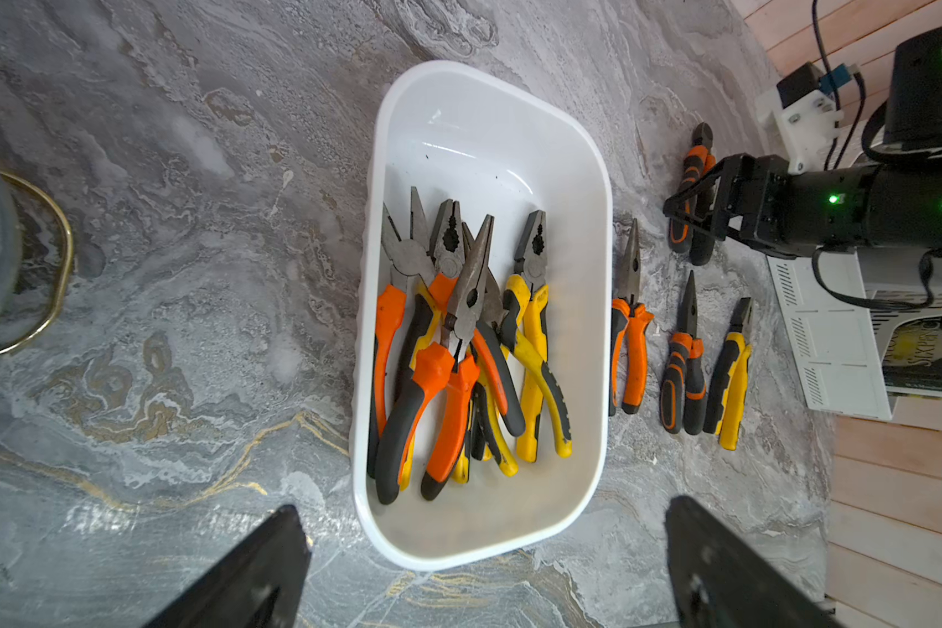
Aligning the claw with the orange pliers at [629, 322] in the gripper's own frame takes 13 cm to the right and 8 cm down.
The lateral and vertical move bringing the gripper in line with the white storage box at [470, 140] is 1 cm to the left and 7 cm up.
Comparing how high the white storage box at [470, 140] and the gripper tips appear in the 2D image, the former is higher.
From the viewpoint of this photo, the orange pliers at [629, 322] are 33 cm away.
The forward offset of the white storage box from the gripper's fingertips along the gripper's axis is 22 cm.
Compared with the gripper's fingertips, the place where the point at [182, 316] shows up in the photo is higher.
